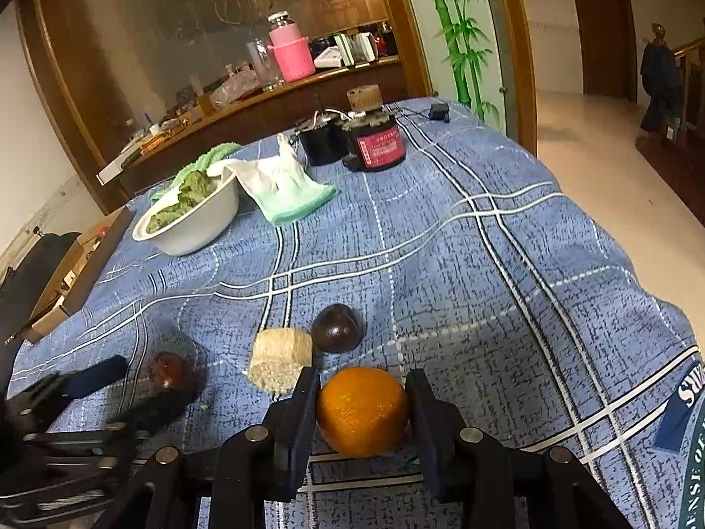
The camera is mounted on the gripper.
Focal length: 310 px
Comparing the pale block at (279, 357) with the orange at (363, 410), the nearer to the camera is the orange.
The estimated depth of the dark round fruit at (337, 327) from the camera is 15.3 centimetres.
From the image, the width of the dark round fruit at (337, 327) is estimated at 2.6 centimetres.
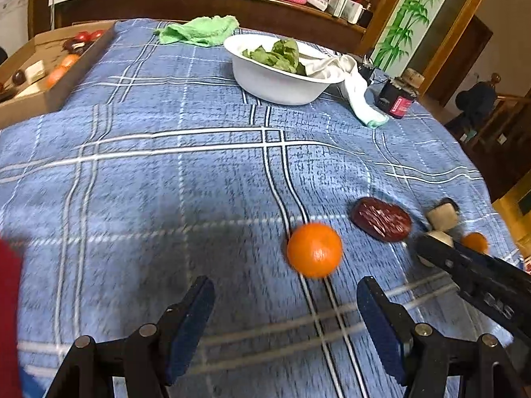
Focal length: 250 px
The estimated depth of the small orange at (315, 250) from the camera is 13.8 centimetres.
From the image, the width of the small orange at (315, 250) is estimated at 3.4 centimetres.
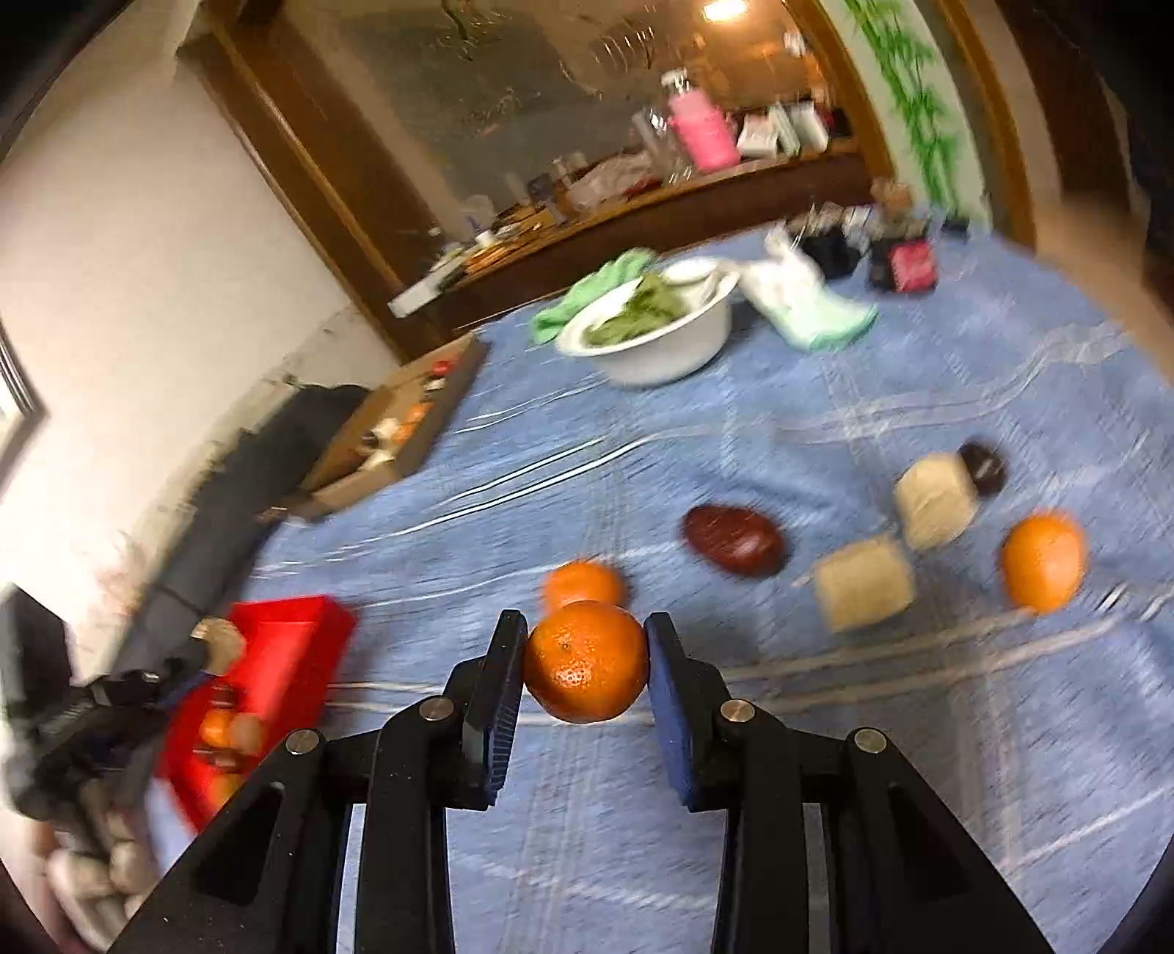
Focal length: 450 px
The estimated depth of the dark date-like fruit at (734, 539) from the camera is 17.1 centimetres.
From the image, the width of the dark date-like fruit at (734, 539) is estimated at 2.8 centimetres.
